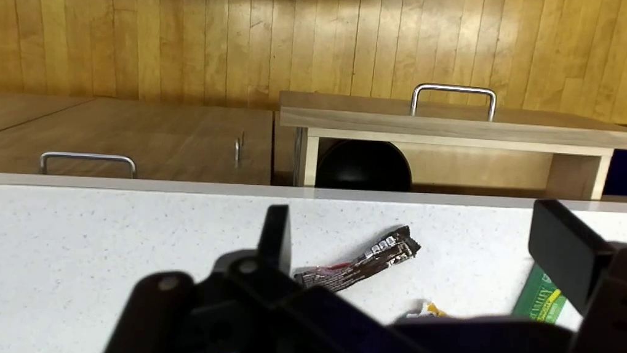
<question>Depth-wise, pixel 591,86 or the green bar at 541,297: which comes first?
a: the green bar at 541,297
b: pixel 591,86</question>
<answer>a</answer>
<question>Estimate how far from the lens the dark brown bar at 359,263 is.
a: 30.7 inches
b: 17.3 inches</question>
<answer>b</answer>
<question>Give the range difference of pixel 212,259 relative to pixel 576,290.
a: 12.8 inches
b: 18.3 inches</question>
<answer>a</answer>
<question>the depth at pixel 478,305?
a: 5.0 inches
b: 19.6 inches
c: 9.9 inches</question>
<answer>b</answer>
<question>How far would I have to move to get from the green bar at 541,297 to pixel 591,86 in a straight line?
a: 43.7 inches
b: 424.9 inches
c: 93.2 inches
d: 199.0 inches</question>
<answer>a</answer>
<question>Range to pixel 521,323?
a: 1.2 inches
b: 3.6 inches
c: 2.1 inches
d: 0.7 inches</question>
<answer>b</answer>
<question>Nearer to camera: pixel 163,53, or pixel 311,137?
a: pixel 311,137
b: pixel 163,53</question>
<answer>a</answer>
